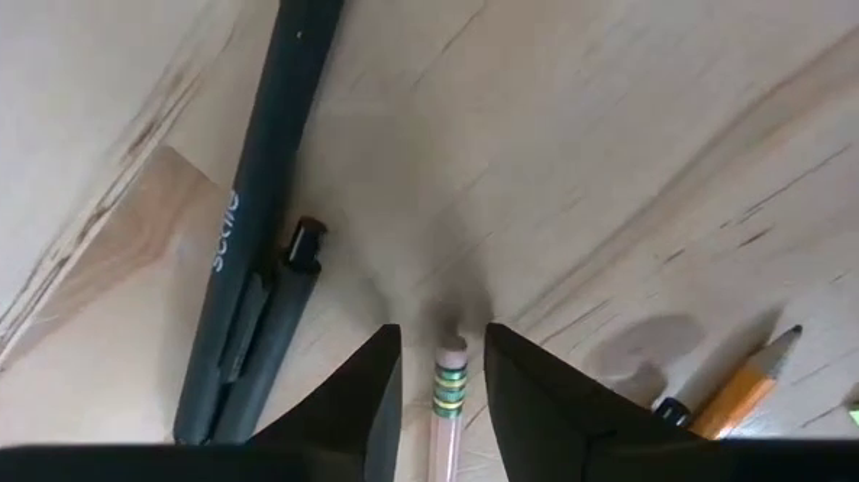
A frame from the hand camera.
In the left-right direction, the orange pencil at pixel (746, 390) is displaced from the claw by 2.8 in right.
